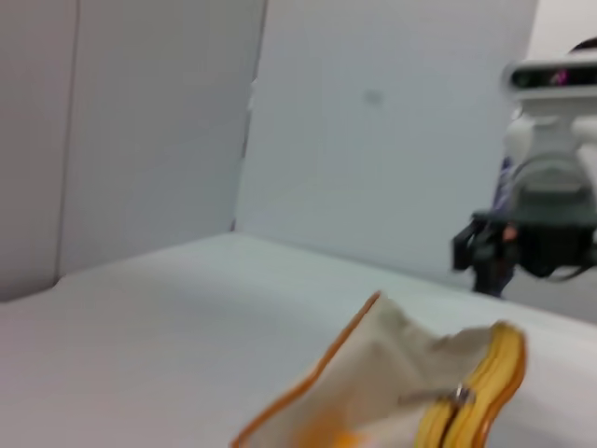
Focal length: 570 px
For this photo, is the spot at pixel (138, 364) or the spot at pixel (142, 52) closer to the camera?
A) the spot at pixel (142, 52)
B) the spot at pixel (138, 364)
B
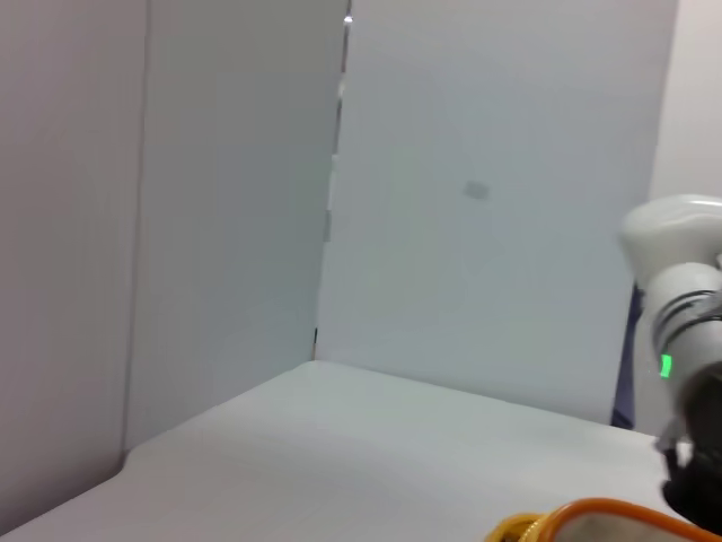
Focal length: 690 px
For this photo, is the spot at pixel (633, 313) or the spot at pixel (35, 409) closer to the camera?
A) the spot at pixel (35, 409)
B) the spot at pixel (633, 313)
A
